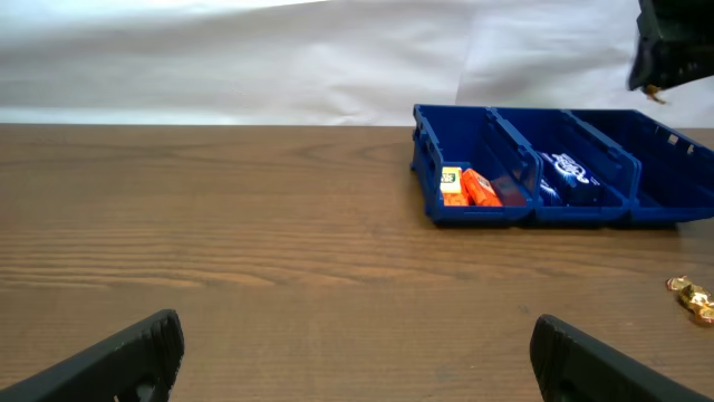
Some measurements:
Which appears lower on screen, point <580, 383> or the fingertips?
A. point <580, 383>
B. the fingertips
A
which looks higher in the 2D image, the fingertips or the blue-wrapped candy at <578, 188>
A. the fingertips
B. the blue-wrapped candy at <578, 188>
B
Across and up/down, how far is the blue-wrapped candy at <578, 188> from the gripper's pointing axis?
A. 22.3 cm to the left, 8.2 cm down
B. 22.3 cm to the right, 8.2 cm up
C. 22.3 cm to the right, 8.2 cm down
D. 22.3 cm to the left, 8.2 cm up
C
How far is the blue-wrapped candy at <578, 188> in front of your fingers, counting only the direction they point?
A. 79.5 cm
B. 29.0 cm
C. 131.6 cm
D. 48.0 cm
B
